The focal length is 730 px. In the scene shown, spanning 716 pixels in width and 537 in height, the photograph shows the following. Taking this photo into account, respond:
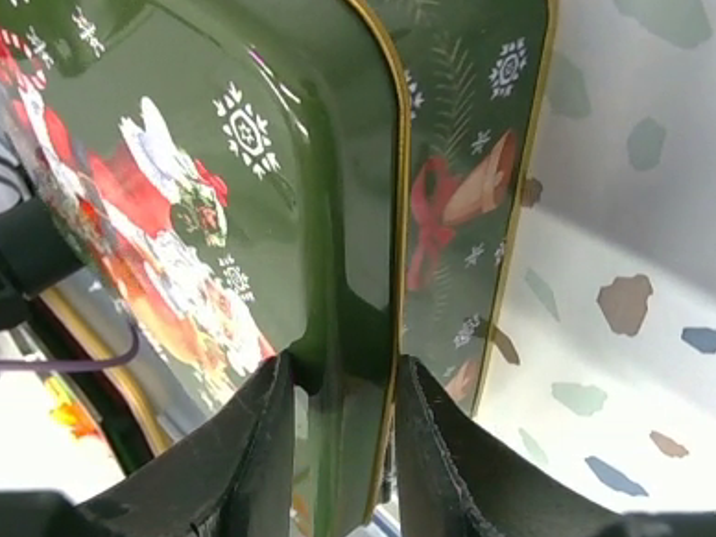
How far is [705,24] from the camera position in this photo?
0.115 m

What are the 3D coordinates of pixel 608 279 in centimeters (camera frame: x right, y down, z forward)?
(5.6, 0.3, 16.3)

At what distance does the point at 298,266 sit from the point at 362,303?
0.044 ft

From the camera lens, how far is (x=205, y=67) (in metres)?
0.103

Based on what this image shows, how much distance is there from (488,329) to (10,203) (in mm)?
761

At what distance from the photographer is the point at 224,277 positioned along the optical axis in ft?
0.471

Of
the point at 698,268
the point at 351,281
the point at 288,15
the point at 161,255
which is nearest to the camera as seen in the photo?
the point at 288,15

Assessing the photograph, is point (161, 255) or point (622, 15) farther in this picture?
point (161, 255)

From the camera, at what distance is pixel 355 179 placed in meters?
0.102

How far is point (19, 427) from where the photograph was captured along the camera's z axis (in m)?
2.795

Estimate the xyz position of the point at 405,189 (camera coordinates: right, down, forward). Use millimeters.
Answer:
(7, -12, 113)

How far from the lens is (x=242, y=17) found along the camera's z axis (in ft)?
0.313

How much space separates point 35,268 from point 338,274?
1.458ft

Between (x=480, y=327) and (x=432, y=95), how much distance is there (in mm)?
86

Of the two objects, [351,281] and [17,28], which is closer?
[351,281]

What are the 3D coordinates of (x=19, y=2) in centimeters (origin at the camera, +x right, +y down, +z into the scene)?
(-6.8, -5.3, 14.5)

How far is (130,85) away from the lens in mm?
126

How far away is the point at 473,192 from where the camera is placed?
0.436ft

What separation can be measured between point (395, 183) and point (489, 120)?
2.4cm

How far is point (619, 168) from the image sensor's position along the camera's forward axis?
0.144 meters

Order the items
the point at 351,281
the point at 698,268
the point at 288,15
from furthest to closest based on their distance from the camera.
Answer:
the point at 698,268 → the point at 351,281 → the point at 288,15

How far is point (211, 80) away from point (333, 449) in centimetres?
8.6

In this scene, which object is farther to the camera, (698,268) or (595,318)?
(595,318)
